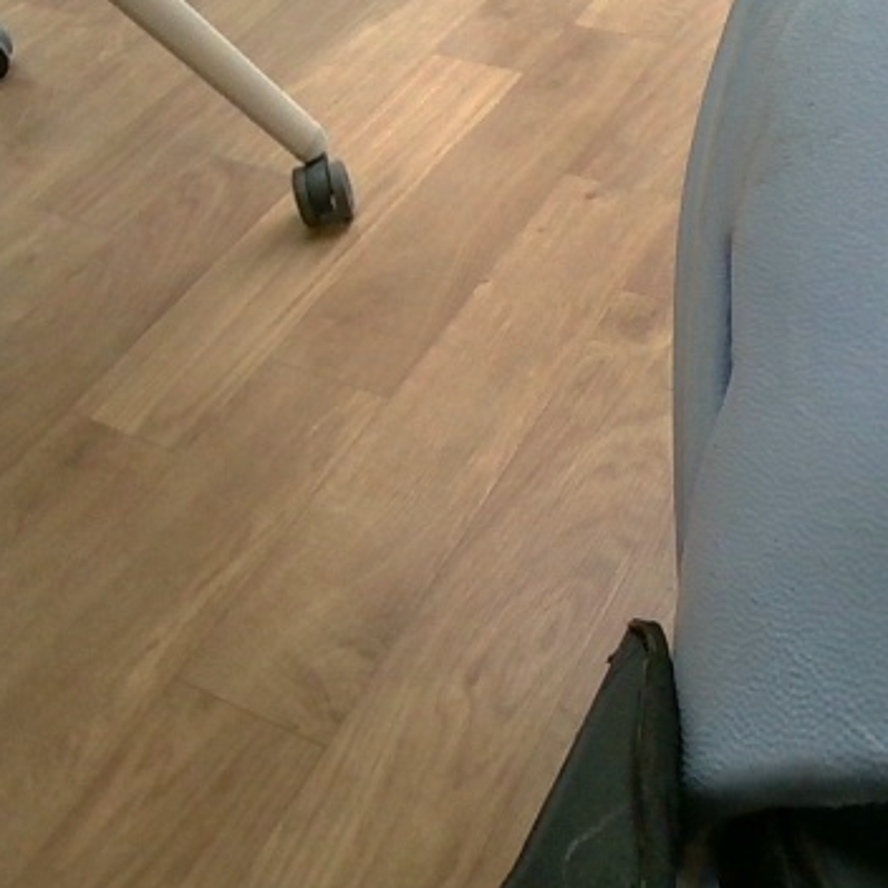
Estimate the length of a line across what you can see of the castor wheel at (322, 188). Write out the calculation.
Real span ≈ 5.3 cm
Edges: (317, 161), (329, 225)
Span in pixels = √((329 - 317)² + (225 - 161)²) = 65 px
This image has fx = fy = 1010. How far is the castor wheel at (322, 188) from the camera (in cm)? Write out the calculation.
Depth = focal length × real span / span in pixels = 1010 × 5.3 / 65 = 82.4 cm
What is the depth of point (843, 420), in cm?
7.8
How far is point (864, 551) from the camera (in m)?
0.071
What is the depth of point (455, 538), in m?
0.642
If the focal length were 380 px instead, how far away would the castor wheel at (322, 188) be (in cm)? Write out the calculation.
Depth = focal length × real span / span in pixels = 380 × 5.3 / 65 = 31.0 cm
